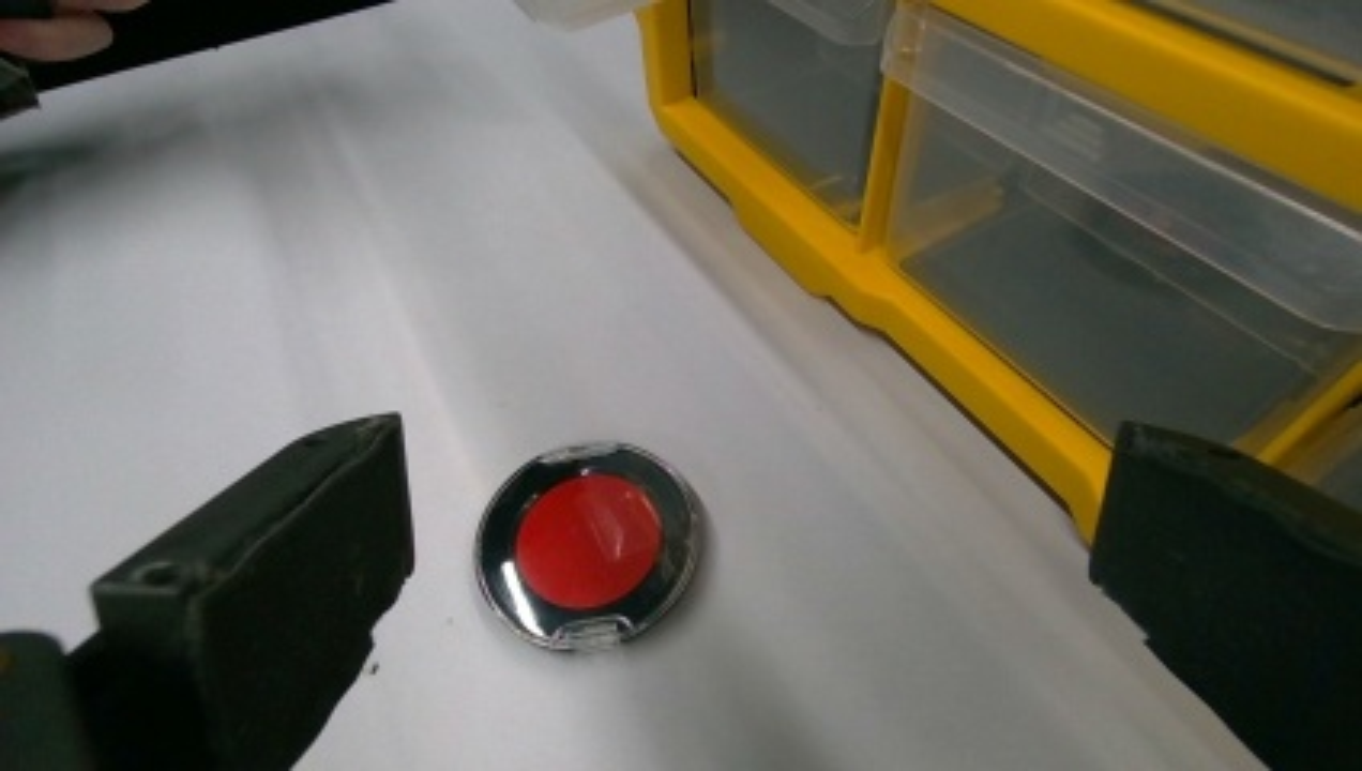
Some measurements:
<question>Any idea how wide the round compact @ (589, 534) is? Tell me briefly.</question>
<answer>Width-wise, the round compact @ (589, 534) comes in at 6.2 centimeters.</answer>
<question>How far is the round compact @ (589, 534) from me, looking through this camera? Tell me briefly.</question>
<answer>The estimated depth of the round compact @ (589, 534) from the camera is 19.3 centimeters.</answer>
